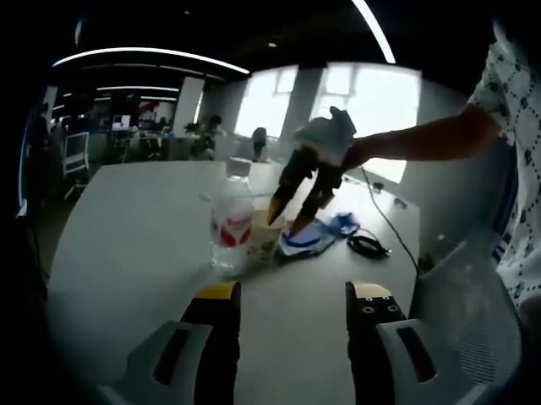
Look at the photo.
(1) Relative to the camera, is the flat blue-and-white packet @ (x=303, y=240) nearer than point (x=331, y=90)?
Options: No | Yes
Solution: Yes
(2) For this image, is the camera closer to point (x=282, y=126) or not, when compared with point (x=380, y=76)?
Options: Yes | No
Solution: No
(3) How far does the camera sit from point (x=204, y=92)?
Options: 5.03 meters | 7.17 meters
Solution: 5.03 meters
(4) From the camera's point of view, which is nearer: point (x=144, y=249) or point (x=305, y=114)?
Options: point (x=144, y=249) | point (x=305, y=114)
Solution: point (x=144, y=249)
